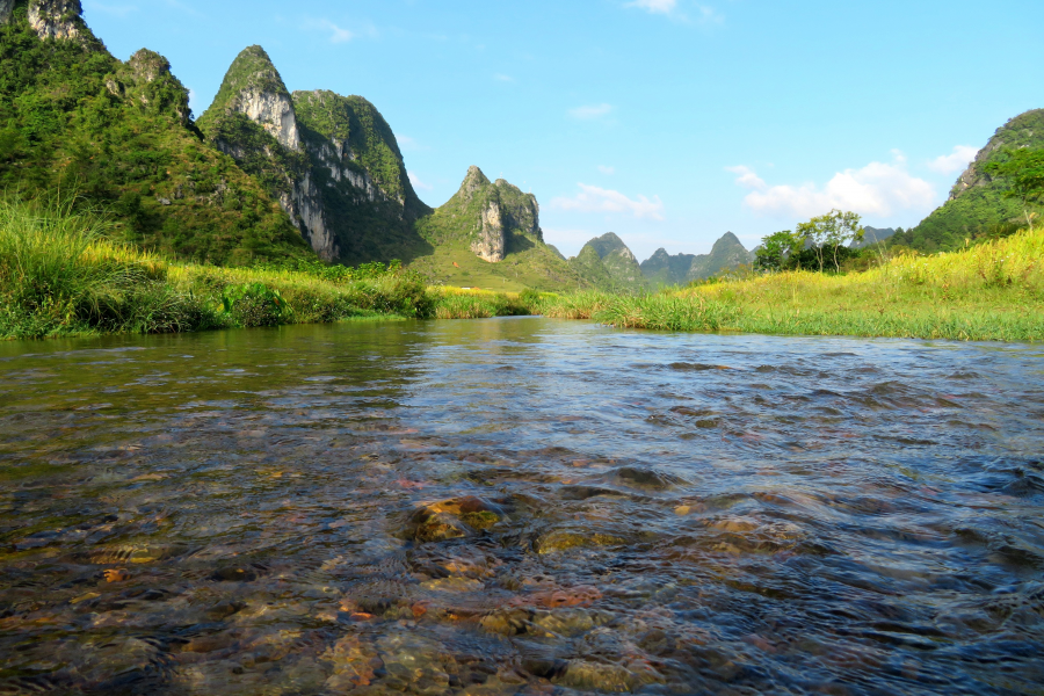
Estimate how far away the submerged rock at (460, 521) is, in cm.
195.2
